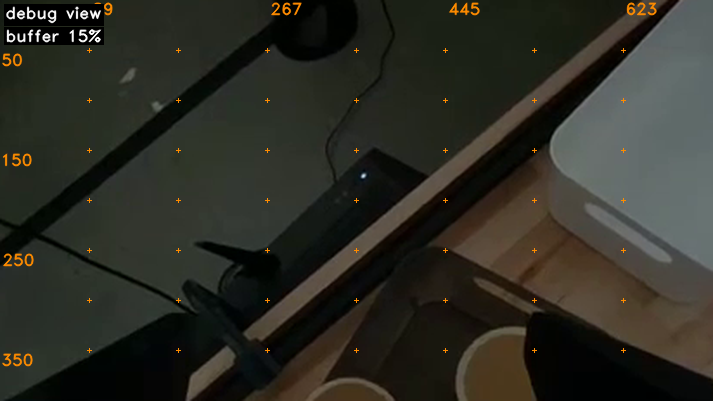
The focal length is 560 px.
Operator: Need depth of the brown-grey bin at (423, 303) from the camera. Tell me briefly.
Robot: Its depth is about 1.3 feet.
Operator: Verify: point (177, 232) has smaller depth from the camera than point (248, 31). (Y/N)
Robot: Y.
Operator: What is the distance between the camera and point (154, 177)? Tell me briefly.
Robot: Roughly 5.0 feet from the viewpoint.
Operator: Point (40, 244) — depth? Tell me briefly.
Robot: Looks like 4.9 feet.
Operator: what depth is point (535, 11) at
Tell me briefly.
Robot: About 5.2 feet.
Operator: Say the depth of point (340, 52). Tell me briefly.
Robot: 5.3 feet from the camera.
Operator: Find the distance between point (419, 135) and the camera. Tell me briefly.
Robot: Close to 4.8 feet.
